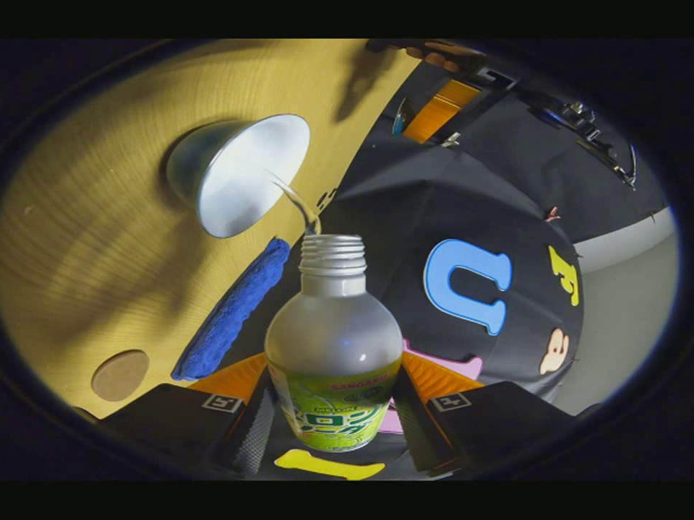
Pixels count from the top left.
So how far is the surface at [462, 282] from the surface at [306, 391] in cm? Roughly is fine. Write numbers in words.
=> fifty-seven centimetres
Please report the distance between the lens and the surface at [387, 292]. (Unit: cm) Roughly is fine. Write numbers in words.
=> fifty-nine centimetres
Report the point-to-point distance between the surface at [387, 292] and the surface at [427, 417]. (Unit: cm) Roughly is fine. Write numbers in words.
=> fifty-three centimetres
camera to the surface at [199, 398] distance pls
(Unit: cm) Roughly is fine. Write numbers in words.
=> six centimetres
